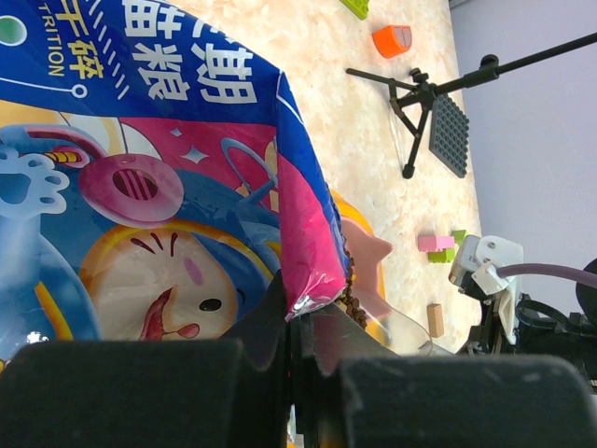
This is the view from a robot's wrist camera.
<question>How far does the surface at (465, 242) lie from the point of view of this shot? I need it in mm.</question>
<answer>330</answer>
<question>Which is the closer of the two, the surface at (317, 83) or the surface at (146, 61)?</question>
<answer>surface at (146, 61)</answer>
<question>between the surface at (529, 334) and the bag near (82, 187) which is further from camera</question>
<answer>surface at (529, 334)</answer>
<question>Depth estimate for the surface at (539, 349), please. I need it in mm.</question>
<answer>315</answer>
